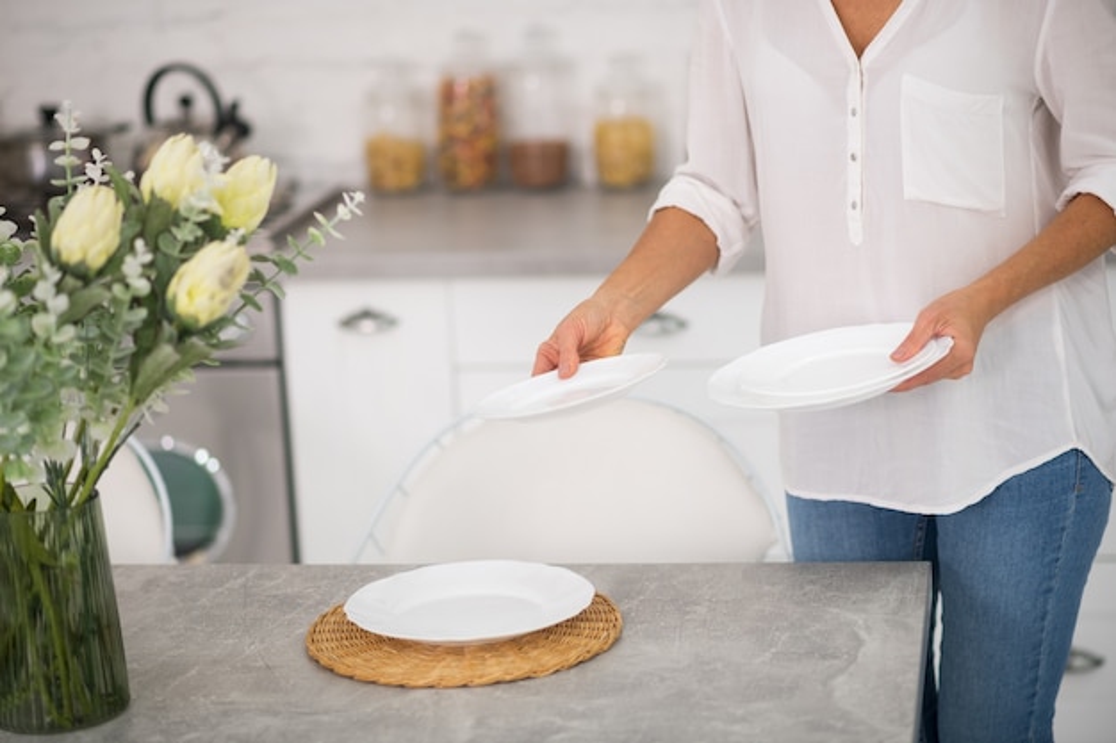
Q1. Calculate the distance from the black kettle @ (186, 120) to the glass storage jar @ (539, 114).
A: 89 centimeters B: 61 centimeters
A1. B

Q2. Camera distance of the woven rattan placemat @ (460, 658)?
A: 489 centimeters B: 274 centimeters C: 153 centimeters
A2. B

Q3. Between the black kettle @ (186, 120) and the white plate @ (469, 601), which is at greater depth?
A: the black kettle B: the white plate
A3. A

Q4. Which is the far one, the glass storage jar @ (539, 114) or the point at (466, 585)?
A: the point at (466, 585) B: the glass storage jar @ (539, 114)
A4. B

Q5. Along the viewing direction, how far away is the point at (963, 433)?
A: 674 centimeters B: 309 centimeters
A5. B

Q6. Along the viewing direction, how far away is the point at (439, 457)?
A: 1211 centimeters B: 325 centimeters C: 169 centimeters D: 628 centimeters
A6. B

